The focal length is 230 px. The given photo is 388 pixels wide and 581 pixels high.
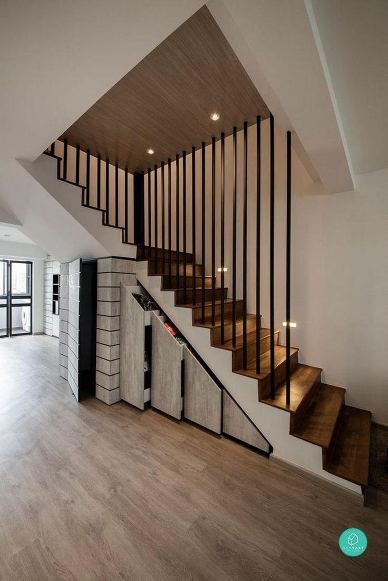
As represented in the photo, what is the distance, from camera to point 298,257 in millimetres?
2748

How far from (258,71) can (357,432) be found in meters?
2.83

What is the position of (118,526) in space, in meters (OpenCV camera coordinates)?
(-0.45, 1.41, 1.38)

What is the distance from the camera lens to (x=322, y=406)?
2154mm

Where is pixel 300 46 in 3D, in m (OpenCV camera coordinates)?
(0.46, -1.06, 1.01)

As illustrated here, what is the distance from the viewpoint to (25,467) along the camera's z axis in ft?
6.01

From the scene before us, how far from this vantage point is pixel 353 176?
2.33 metres

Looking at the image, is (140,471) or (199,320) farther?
(199,320)

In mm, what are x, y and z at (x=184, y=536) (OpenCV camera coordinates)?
(-56, 1413, 1332)

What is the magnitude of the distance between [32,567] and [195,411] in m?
1.44

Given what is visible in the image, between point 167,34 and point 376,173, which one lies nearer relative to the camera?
point 167,34

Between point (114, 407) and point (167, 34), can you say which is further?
point (114, 407)

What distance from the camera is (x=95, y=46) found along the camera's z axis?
113 centimetres

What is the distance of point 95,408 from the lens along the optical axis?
108 inches

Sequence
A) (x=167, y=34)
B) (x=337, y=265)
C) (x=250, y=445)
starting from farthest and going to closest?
(x=337, y=265) → (x=250, y=445) → (x=167, y=34)

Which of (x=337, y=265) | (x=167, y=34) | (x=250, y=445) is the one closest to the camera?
(x=167, y=34)

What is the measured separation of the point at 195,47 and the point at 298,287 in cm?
234

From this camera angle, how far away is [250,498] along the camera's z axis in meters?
1.58

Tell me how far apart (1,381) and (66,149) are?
3.42m

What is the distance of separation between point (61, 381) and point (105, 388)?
3.96 ft

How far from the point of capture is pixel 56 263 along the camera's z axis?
706cm

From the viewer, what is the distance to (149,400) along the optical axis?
8.93 ft

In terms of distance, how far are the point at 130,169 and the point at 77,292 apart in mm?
1888
